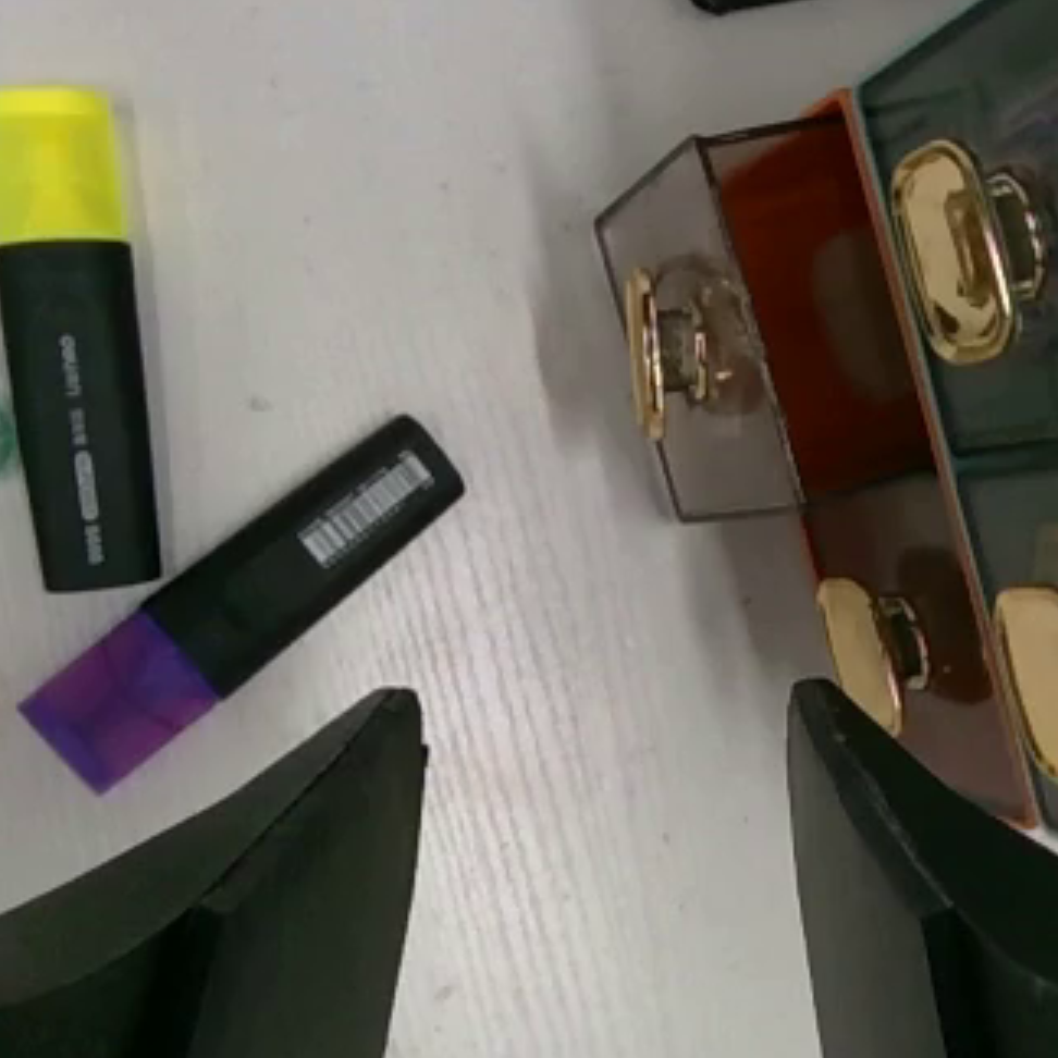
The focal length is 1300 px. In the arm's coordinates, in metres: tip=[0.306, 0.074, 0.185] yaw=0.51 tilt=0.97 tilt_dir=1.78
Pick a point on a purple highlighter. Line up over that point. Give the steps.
Purple highlighter: at (236, 602)
Where the gripper would land: (356, 663)
Gap right in the image ≈ -0.028 m
Gap up in the image ≈ 0.015 m
Image right, in the arm's axes = (cos(yaw), sin(yaw)) = (cos(0.51), sin(0.51)) = (0.873, 0.488)
Image up, in the arm's axes = (-sin(yaw), cos(yaw)) = (-0.488, 0.873)
Move = gap right · image right + gap up · image up = -0.028 · (0.873, 0.488) + 0.015 · (-0.488, 0.873) = (-0.032, -0.001) m
Goal = tip + move = (0.306, 0.074) + (-0.032, -0.001) = (0.274, 0.073) m
Distance to move = √((-0.032)² + (-0.001)²) = 0.032 m
Lined up before the move (within 0.02 m)? 0.032 ≥ 0.02, so no
